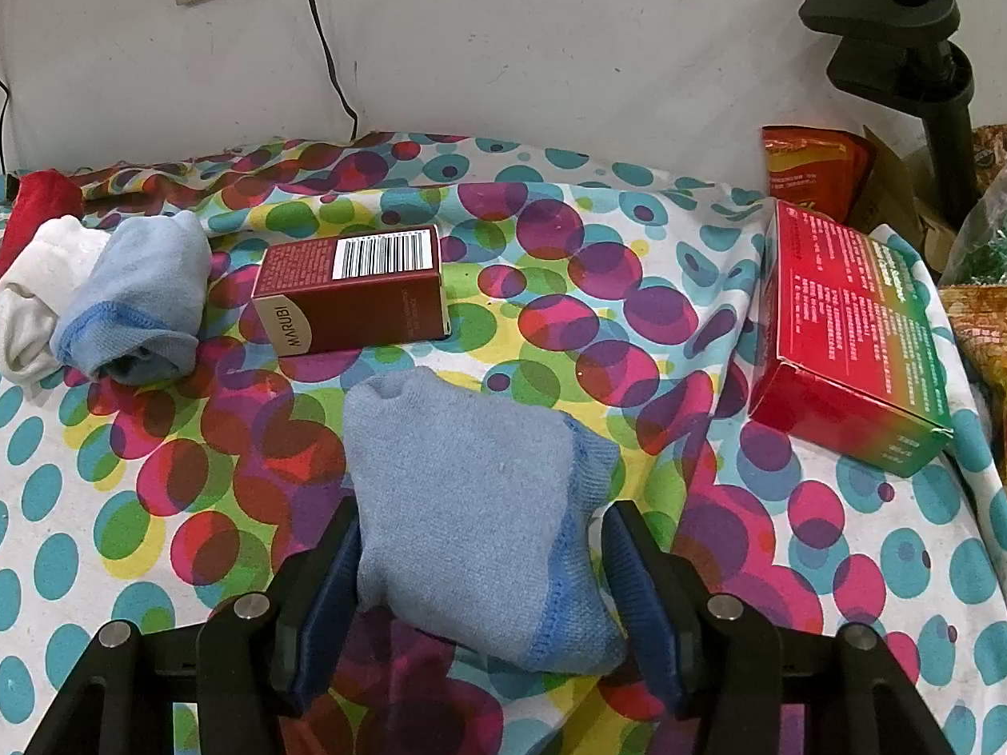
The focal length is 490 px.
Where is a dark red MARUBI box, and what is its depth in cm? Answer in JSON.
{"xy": [350, 287], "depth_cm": 14.4}
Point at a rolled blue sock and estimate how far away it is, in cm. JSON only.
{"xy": [138, 299], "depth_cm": 12.8}
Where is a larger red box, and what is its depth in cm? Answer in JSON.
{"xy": [850, 339], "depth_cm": 12.9}
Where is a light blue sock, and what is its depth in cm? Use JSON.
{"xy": [466, 507], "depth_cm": 9.2}
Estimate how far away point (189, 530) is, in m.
0.121
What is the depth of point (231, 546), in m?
0.119
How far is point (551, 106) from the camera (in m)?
0.238
